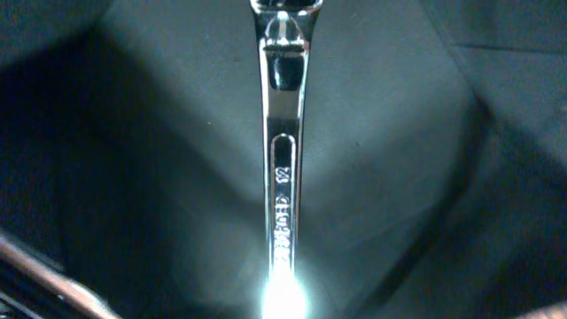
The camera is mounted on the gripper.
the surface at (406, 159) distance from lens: 16.3cm
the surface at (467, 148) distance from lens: 15.7cm
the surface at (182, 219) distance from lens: 18.9cm
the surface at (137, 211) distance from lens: 16.9cm
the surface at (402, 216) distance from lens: 17.9cm
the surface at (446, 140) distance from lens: 15.6cm
